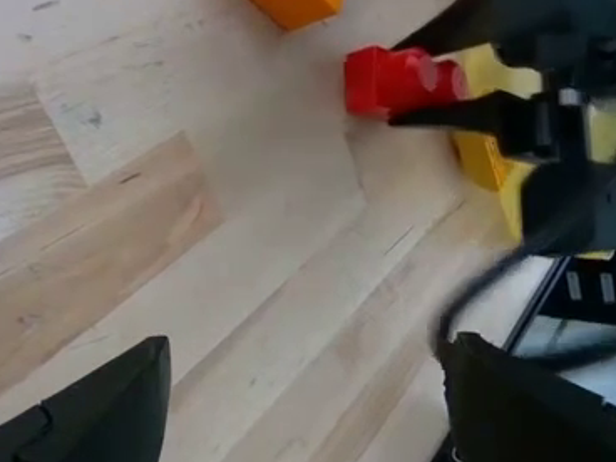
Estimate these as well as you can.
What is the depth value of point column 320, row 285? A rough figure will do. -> approx. 11 in
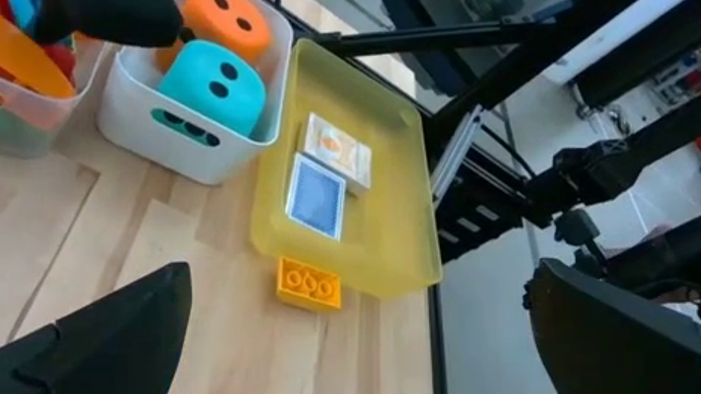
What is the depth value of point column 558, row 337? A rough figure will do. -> approx. 4 in
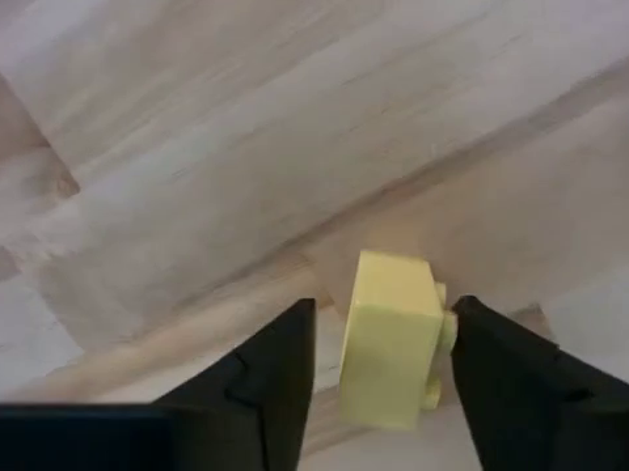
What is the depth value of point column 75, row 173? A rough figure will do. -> approx. 5 in
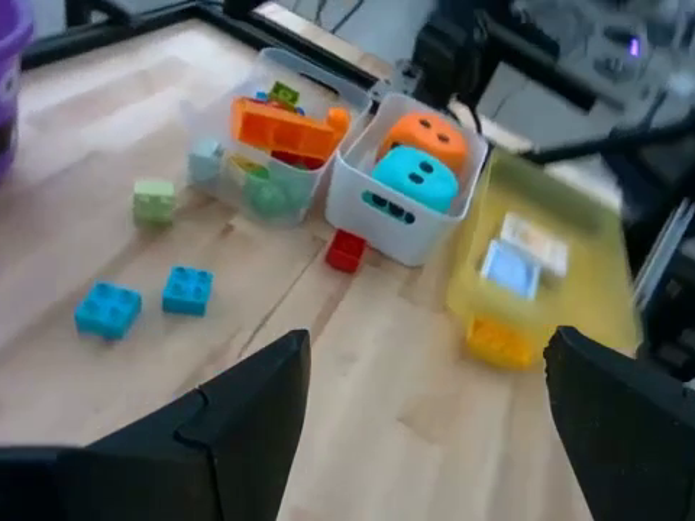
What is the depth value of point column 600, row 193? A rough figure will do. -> approx. 29 in
